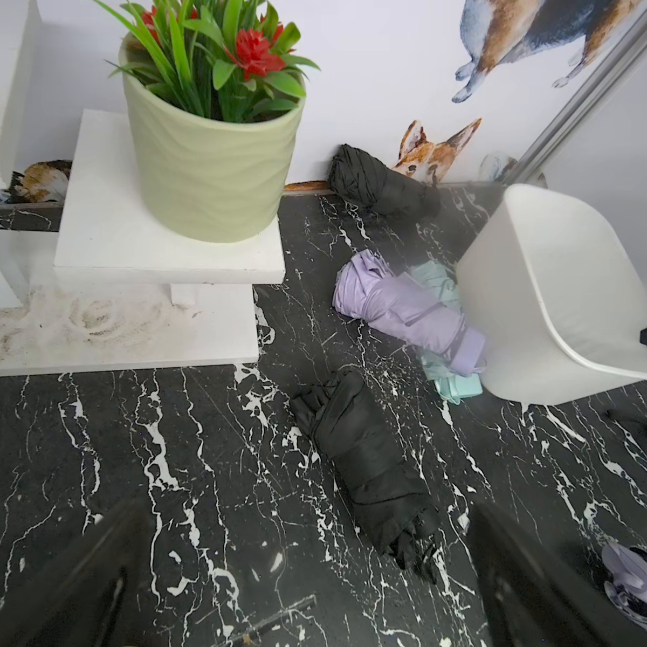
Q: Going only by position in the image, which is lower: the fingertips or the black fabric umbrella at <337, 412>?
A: the fingertips
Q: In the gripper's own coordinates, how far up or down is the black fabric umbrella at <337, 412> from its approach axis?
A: down by 5.5 inches
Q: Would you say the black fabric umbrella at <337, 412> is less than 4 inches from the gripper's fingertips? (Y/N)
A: N
